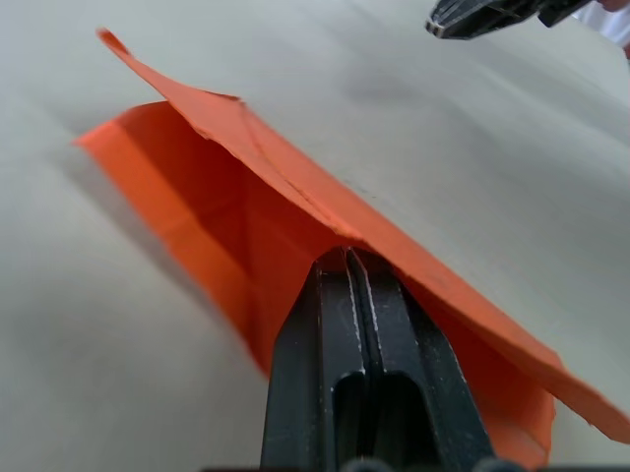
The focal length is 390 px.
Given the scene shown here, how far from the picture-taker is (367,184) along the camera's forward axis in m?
0.165

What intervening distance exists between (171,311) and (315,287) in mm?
49

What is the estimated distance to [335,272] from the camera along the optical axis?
0.073 m

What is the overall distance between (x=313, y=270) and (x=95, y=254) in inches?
2.61

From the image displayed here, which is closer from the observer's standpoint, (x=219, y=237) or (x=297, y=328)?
(x=297, y=328)

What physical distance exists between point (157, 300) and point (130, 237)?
0.071ft

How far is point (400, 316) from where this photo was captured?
66mm

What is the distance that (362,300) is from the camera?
6.8cm

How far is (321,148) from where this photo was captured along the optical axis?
168 mm

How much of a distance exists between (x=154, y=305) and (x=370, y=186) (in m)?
0.100

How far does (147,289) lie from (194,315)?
0.015 metres

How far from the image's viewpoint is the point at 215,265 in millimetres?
110

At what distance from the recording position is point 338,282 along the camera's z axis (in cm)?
7.1

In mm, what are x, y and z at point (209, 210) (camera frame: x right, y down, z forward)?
(-32, -7, 116)

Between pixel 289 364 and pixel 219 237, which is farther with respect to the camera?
pixel 219 237

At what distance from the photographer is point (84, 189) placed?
115mm

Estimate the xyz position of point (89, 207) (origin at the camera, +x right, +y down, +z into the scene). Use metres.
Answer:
(-0.066, -0.008, 0.112)

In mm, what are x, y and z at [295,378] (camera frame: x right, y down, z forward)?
(-3, 21, 57)

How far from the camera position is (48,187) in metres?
0.113
